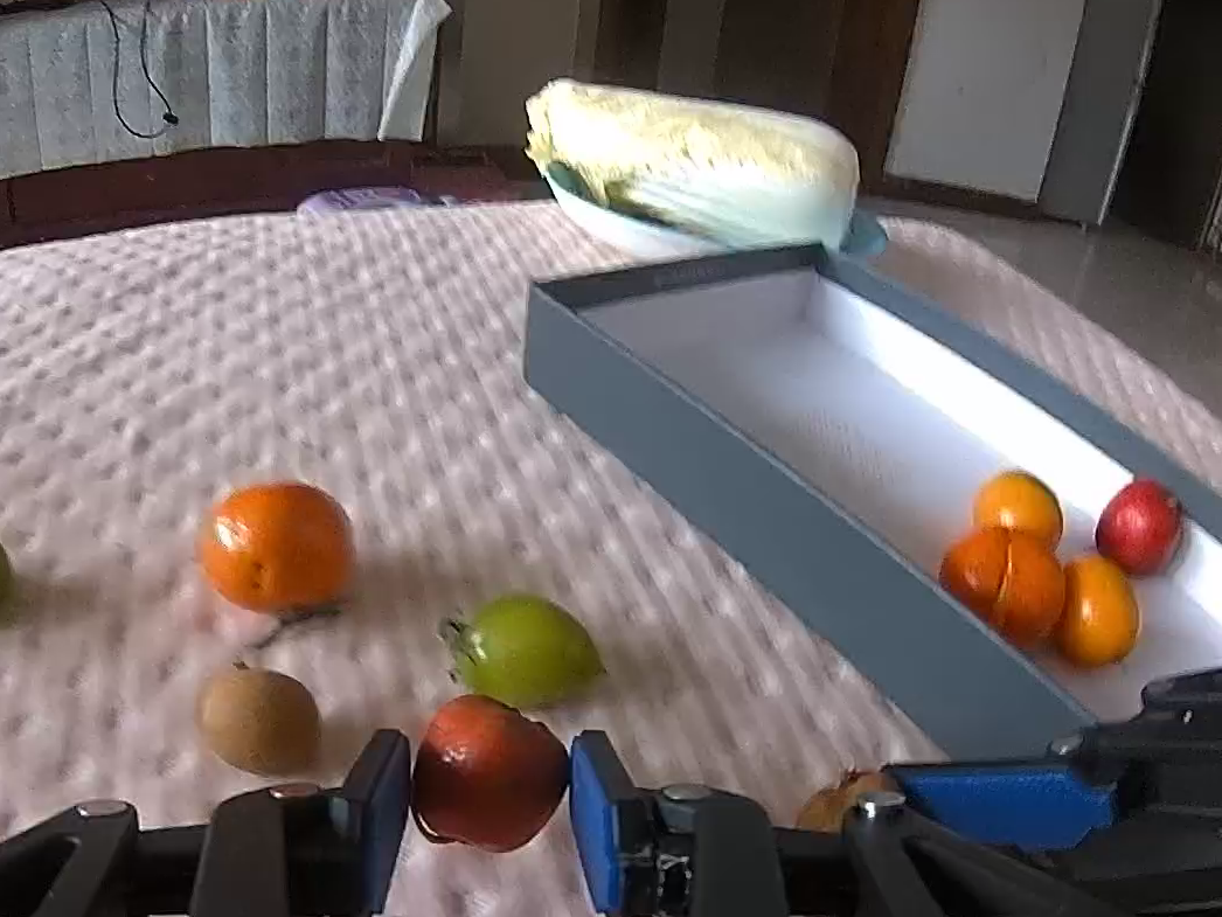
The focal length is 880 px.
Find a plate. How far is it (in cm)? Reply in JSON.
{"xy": [616, 227], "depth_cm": 41.7}
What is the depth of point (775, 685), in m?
0.227
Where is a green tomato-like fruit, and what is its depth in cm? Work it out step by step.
Position in the image: (526, 652)
Endpoints: (455, 676), (587, 631)
Apparent span = sqrt((587 - 455)^2 + (676 - 631)^2) = 139 px
Physical span ≈ 3.3 cm
Distance = focal length * physical span / apparent span = 880 * 3.3 / 139 = 20.9 cm
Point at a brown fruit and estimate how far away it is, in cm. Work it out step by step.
Position in the image: (257, 718)
Endpoints: (197, 697), (320, 744)
Apparent span = sqrt((320 - 197)^2 + (744 - 697)^2) = 132 px
Physical span ≈ 3.0 cm
Distance = focal length * physical span / apparent span = 880 * 3.0 / 132 = 20.0 cm
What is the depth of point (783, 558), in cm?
24.4
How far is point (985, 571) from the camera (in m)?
0.224
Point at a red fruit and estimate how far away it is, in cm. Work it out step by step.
Position in the image: (491, 789)
Endpoints: (478, 848), (502, 703)
Apparent span = sqrt((502 - 478)^2 + (848 - 703)^2) = 147 px
Physical span ≈ 2.8 cm
Distance = focal length * physical span / apparent span = 880 * 2.8 / 147 = 16.8 cm
